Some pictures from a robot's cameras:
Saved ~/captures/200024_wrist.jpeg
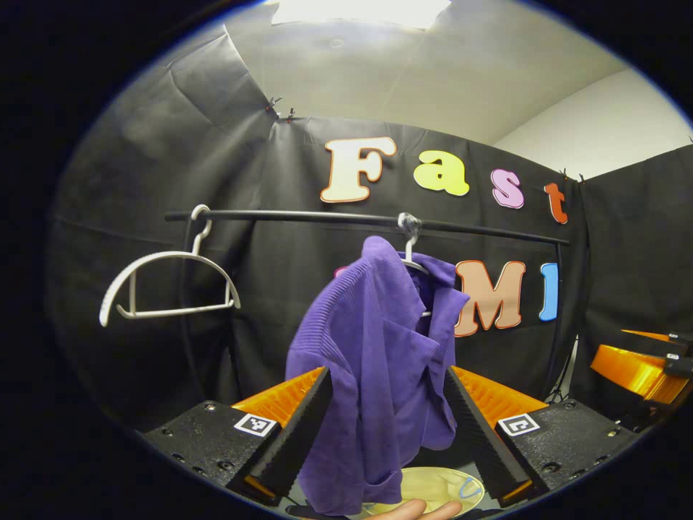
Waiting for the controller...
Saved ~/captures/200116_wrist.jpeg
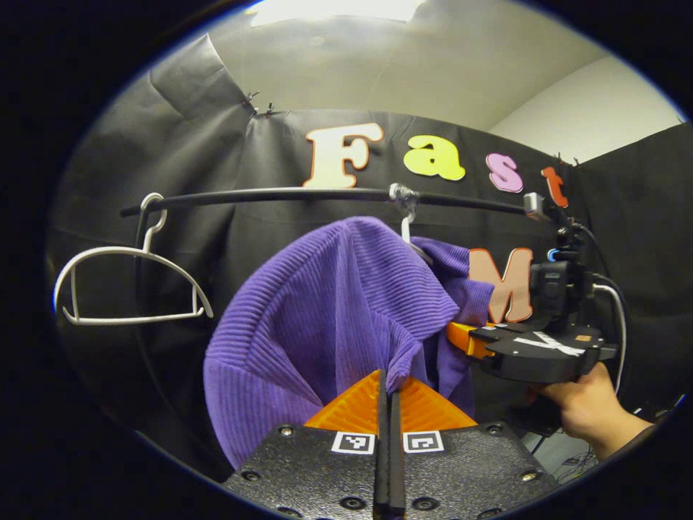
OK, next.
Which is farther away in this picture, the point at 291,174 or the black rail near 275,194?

the point at 291,174

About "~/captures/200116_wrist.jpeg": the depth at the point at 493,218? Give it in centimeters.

approx. 64.2 centimetres

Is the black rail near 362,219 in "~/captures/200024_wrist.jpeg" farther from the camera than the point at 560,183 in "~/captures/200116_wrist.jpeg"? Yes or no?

no

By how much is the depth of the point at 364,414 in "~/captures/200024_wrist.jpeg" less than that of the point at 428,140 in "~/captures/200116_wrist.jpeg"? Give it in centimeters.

51.1 centimetres

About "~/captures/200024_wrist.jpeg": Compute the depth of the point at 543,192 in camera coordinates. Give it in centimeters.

approx. 75.4 centimetres

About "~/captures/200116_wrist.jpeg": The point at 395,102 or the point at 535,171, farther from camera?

the point at 395,102

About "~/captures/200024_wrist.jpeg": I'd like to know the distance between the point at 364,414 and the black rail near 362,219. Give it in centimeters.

approx. 30.4 centimetres

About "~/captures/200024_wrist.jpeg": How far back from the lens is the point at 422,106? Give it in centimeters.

approx. 149.3 centimetres

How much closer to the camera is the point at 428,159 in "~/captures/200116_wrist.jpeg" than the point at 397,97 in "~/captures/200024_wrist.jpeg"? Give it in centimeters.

74.6 centimetres

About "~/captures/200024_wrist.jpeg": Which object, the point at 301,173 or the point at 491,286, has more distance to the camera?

the point at 301,173

